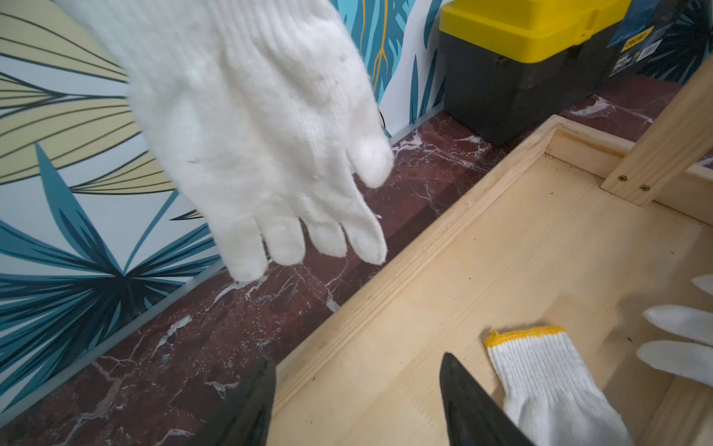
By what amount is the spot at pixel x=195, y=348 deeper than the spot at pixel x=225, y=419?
Around 0.244 m deeper.
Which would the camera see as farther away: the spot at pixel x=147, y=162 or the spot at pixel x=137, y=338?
The spot at pixel x=137, y=338, it's more distant.
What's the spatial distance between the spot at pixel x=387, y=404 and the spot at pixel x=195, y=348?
The distance is about 0.241 m.
